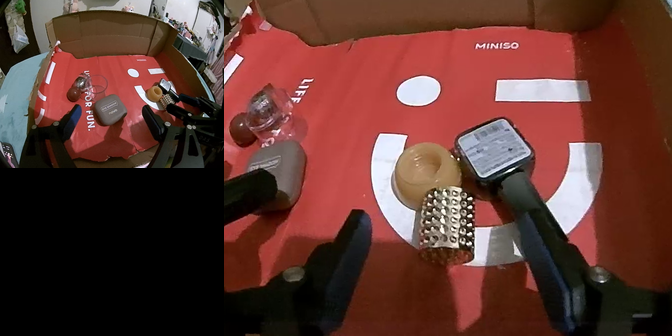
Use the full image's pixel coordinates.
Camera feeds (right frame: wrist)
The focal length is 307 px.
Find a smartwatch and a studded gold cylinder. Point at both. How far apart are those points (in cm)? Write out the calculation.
Smartwatch: pixel (493, 152), depth ~ 14.9 cm
Studded gold cylinder: pixel (447, 223), depth ~ 12.7 cm
Gap in the image plane ~ 3.7 cm
Depth gap = 14.9 - 12.7 = 2.2 cm
Distance = sqrt(gap in the image plane**2 + depth gap**2) = sqrt(3.7**2 + 2.2**2) = 4.3 cm
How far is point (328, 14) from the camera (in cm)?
27.0
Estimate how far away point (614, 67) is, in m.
0.184
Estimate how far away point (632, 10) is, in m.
0.164
